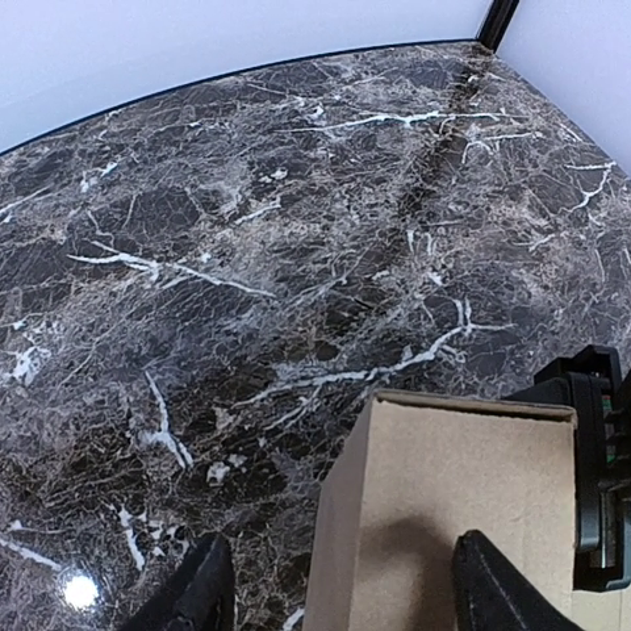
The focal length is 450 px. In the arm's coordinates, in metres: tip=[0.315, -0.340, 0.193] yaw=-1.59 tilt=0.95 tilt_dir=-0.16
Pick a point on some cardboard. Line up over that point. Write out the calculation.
Cardboard: pixel (430, 469)
Where the gripper would land: (348, 556)
Gap right in the picture ≈ 0.022 m
Gap up in the picture ≈ 0.020 m
Picture right, in the arm's axes = (cos(yaw), sin(yaw)) = (cos(-1.59), sin(-1.59)) = (-0.019, -1.000)
Picture up, in the arm's axes = (-sin(yaw), cos(yaw)) = (1.000, -0.019)
Move = gap right · picture right + gap up · picture up = 0.022 · (-0.019, -1.000) + 0.020 · (1.000, -0.019) = (0.020, -0.022) m
Target = tip + move = (0.315, -0.340) + (0.020, -0.022) = (0.335, -0.362) m
Length of the move = √(0.020² + (-0.022)²) = 0.030 m
Already lined up (within 0.02 m)? 0.030 ≥ 0.02, so no
